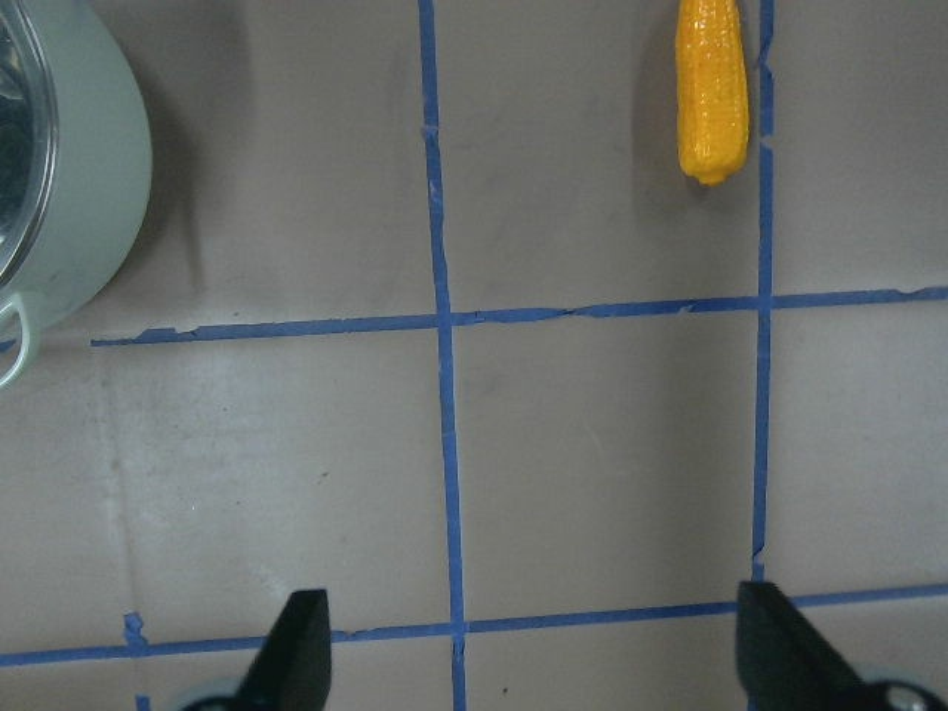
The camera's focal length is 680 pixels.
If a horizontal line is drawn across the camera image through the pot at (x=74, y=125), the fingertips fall below it.
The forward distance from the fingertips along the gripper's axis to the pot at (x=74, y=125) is 0.206 metres.
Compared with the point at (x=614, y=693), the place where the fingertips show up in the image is higher.
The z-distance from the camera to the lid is 0.346 metres.
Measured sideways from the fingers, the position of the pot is 0.220 metres to the left.
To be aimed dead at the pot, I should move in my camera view up.
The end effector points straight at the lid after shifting 0.243 metres to the left and 0.112 metres up.
